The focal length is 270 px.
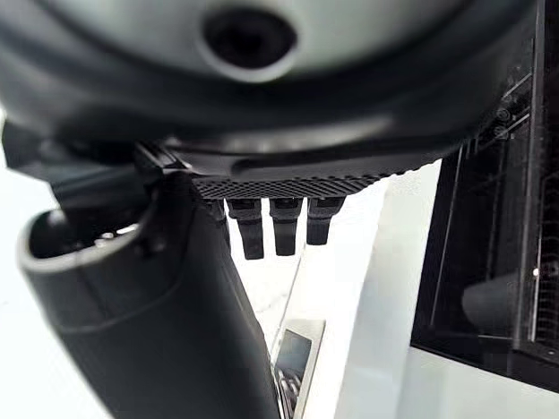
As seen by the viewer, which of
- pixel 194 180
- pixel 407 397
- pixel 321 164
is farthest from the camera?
pixel 407 397

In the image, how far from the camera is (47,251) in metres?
0.051

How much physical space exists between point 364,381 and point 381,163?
176 millimetres

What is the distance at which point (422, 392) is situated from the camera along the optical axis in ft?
0.625

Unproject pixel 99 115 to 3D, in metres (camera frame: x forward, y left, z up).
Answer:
(0.047, 0.031, 0.016)

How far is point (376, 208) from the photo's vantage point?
21.8cm

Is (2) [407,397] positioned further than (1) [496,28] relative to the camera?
Yes

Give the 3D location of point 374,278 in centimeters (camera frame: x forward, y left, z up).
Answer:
(19.9, -7.1, -5.2)

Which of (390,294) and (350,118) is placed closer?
(350,118)

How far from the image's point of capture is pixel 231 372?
6.4cm

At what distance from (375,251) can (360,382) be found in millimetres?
91

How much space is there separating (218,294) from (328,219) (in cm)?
11.9

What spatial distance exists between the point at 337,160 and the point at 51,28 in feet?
0.172

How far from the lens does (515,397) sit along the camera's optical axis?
8.36 inches

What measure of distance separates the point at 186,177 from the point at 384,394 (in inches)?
7.87

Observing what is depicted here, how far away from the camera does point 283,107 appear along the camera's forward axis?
4.9 centimetres

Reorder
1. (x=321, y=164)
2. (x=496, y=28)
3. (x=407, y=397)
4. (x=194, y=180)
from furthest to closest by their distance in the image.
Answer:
(x=407, y=397), (x=194, y=180), (x=321, y=164), (x=496, y=28)

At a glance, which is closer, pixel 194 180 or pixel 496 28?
pixel 496 28

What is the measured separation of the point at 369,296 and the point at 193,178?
6.45 inches

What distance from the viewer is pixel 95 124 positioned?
0.158 ft

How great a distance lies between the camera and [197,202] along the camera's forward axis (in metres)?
0.062

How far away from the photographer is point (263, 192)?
11.4cm

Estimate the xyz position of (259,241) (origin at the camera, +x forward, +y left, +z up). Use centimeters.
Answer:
(17.0, 1.3, -2.0)
